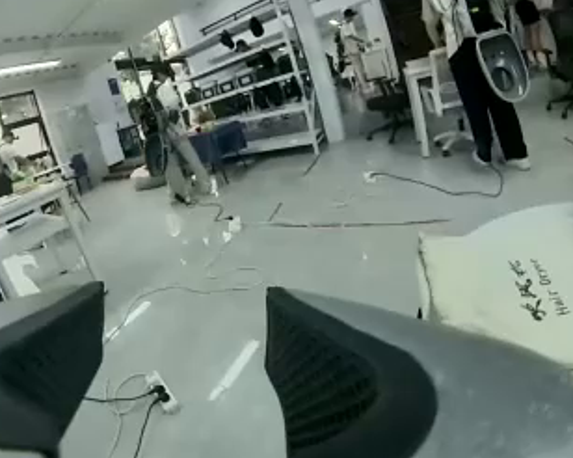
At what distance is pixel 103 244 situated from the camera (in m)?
2.206

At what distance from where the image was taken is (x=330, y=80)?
331.9cm

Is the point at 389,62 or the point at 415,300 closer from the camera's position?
the point at 415,300

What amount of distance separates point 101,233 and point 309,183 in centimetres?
207.3

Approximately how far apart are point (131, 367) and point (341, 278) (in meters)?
1.029

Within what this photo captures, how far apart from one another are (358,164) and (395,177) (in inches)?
19.48

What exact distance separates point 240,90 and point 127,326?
2.873 m

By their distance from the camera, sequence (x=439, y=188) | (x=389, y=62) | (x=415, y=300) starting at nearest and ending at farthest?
(x=415, y=300) < (x=439, y=188) < (x=389, y=62)

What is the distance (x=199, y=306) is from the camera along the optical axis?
4.704ft

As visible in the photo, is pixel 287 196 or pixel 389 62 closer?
pixel 287 196

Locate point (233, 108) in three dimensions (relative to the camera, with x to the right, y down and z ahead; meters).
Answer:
(-0.623, -1.537, 3.414)

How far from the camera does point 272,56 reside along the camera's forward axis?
2.977m

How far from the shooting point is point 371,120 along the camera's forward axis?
4.005 m

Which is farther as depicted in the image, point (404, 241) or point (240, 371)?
point (404, 241)

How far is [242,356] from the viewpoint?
3.750 feet

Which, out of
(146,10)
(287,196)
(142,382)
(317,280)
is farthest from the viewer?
(146,10)

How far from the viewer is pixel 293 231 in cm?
193.8

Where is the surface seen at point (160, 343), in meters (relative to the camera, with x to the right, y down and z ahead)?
(-0.526, 0.549, 1.218)

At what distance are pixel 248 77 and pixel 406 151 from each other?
78.73 inches

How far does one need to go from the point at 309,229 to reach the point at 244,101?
7.256ft

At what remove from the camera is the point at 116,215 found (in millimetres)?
2829

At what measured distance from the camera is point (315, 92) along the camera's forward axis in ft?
11.162

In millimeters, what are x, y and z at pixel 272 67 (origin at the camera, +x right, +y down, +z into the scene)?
(-63, -1842, 3006)
